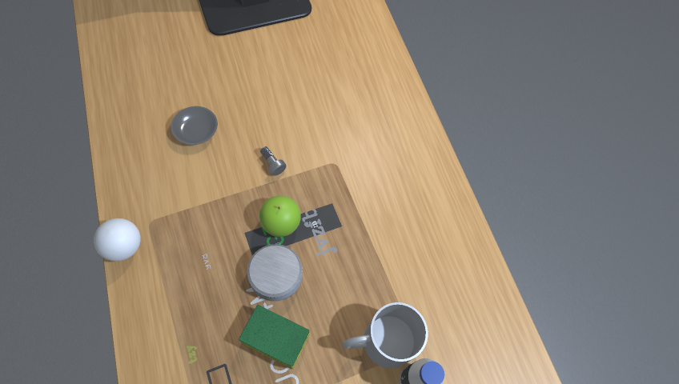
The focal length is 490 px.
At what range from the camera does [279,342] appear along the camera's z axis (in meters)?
0.714

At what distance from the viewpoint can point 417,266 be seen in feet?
2.680

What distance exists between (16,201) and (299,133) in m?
1.442

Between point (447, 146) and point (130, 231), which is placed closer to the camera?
point (130, 231)

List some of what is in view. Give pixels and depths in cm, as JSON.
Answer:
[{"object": "sponge", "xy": [275, 337], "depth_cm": 71.7}, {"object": "mug", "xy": [392, 335], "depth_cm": 76.2}, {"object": "bowl", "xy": [194, 125], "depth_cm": 90.1}, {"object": "ball", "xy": [117, 239], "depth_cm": 73.9}]

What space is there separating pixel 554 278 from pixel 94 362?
1.621 m

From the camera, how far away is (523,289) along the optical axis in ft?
5.891

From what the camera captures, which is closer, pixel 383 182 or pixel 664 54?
pixel 383 182

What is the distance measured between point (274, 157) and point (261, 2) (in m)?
0.375

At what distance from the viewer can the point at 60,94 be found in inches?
79.72

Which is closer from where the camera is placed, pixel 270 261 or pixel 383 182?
pixel 270 261

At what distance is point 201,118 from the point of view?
2.976 feet

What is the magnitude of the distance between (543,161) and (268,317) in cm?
164.3

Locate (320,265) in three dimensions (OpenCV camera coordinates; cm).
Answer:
(-3.1, 12.0, 80.7)

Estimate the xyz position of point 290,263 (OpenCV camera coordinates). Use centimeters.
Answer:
(-7.7, 11.2, 76.9)

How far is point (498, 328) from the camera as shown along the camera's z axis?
2.566 feet

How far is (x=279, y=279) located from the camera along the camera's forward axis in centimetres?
75.7

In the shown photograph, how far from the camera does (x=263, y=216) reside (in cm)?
78.2
